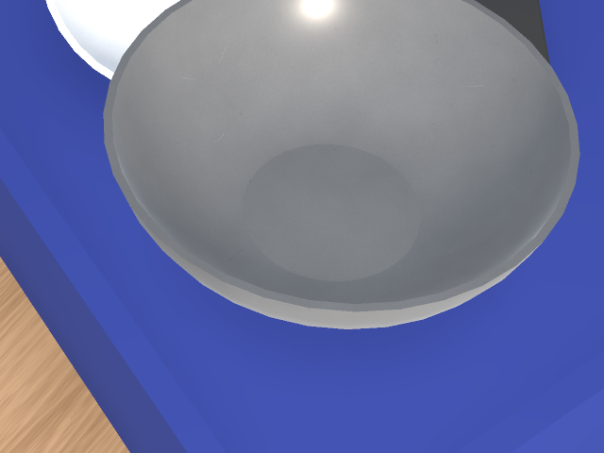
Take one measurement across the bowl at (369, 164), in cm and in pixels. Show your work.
Actual size ≈ 15.7 cm
Opposite edges: (110, 164), (578, 164)
Apparent size = 578 - 110 = 468 px
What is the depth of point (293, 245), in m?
0.506
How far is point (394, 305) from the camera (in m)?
0.430
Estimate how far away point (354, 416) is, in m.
0.506
